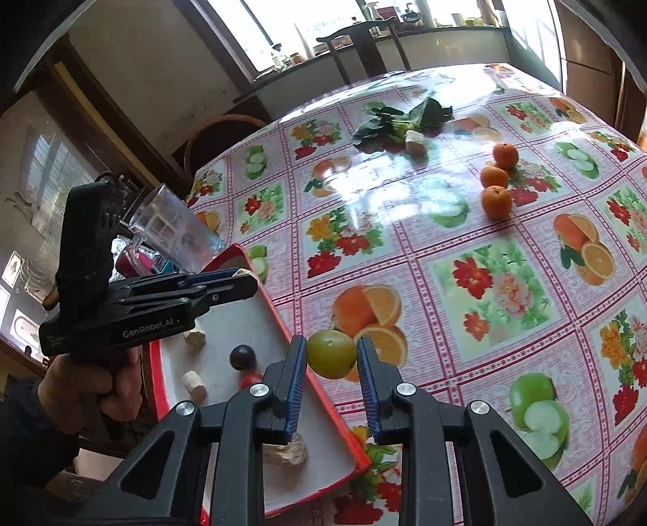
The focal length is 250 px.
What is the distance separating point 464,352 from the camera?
16.8 cm

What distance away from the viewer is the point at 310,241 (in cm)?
30.1

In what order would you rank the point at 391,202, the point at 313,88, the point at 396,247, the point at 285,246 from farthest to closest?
the point at 313,88 > the point at 285,246 > the point at 391,202 > the point at 396,247

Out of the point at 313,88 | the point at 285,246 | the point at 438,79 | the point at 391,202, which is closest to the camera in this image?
the point at 391,202

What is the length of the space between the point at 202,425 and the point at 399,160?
36.2cm

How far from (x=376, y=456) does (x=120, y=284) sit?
0.837ft

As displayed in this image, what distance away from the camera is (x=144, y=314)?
0.367 ft

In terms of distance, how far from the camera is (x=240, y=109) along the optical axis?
1.29m

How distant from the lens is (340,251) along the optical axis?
0.27 m

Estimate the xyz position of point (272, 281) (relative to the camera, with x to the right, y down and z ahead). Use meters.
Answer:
(-0.069, 0.004, 0.292)

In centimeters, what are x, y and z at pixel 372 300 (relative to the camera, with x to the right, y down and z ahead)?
(3.9, 2.0, 22.6)

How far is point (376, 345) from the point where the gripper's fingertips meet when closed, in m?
0.09

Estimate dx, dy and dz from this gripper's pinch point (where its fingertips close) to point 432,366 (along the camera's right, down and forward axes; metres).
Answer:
(0.079, 0.032, 0.044)

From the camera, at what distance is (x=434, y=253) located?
0.23m

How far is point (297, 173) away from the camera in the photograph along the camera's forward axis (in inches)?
15.29

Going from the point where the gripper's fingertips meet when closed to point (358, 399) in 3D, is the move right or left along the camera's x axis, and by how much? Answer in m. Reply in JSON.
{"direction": "right", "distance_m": 0.022}

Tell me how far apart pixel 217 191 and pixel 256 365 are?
349mm

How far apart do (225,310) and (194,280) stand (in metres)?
0.12

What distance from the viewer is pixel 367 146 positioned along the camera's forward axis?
35.7cm

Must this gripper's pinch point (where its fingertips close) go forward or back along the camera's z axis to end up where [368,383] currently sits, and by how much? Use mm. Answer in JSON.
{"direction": "back", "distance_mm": 43}

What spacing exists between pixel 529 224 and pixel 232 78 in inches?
68.24

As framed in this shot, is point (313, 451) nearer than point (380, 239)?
Yes

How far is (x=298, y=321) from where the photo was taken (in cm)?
24.8

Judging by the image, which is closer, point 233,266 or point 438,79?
point 233,266

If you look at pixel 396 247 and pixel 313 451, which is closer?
pixel 313 451

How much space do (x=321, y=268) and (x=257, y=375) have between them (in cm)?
13.1

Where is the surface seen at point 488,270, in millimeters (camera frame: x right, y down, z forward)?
(143, -7, 192)
